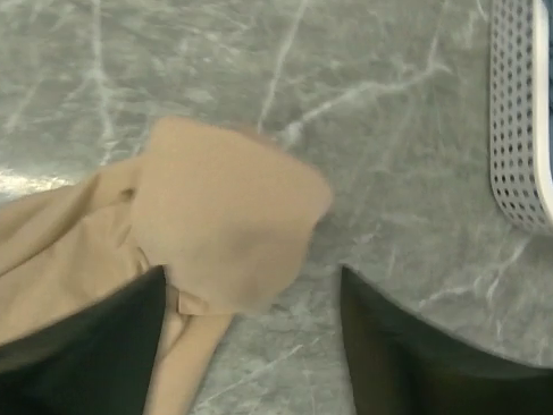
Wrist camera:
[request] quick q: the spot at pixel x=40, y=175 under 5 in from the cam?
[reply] no
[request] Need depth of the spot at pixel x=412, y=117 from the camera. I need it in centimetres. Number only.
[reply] 37.8
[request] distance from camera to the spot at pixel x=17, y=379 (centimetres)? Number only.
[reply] 6.2
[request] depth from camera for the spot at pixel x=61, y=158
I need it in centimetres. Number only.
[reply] 32.3
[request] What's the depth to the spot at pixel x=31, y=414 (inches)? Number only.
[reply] 2.6
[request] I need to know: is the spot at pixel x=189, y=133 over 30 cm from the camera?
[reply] no
